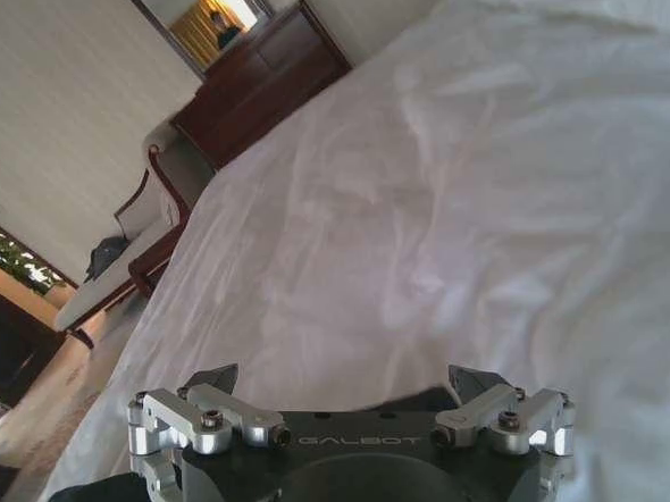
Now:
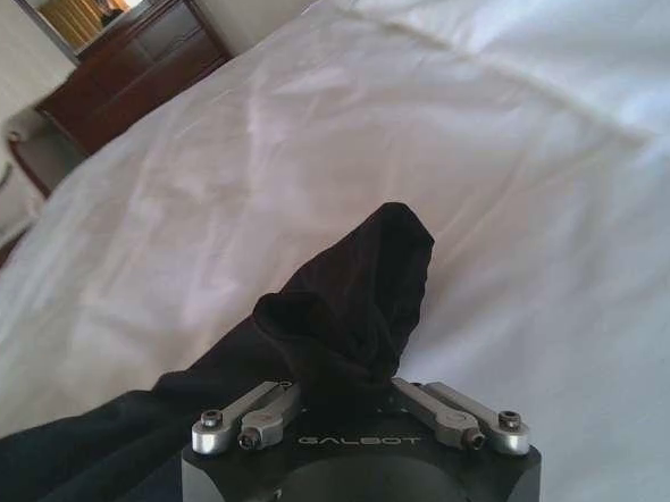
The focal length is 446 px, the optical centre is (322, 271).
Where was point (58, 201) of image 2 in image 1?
[205, 205]
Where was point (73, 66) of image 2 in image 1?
[200, 82]
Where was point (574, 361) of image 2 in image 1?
out of view
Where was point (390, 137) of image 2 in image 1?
[600, 133]
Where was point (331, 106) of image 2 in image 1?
[513, 104]
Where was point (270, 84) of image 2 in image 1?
[426, 86]
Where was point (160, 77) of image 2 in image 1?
[278, 86]
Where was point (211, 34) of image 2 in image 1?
[328, 44]
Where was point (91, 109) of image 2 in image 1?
[216, 120]
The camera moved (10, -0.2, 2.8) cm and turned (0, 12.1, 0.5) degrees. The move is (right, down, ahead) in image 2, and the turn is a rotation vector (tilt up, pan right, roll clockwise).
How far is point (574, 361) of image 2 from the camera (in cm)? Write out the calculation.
Same point in image 1: out of view, so can't triangulate
Depth by eye ≈ 20.8 cm
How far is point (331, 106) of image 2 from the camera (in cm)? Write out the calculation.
Same point in image 1: (513, 104)
Lens distortion: small
Corrected for the turn = (513, 104) rotated by (0, -12.1, -0.5) degrees = (408, 113)
Parallax in x = 408 − 331 = 77 px
Pixels from centre = 408 − 322 = 86 px
Depth = (focal length × move right − pixels from centre × move ahead) / parallax = (446 × 10 − 86 × 2.8) / 77 = (4460 − 240.8) / 77 = 4219.2 / 77 = 54.8 cm
